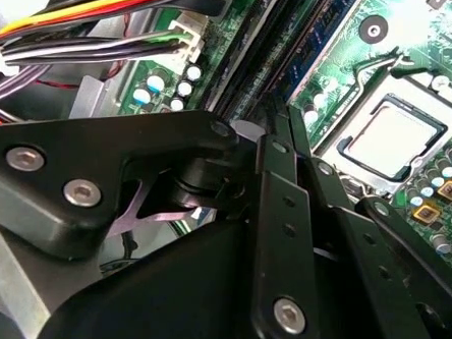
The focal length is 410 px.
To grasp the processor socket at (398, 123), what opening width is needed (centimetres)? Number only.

5.6

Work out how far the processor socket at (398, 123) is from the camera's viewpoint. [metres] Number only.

0.183

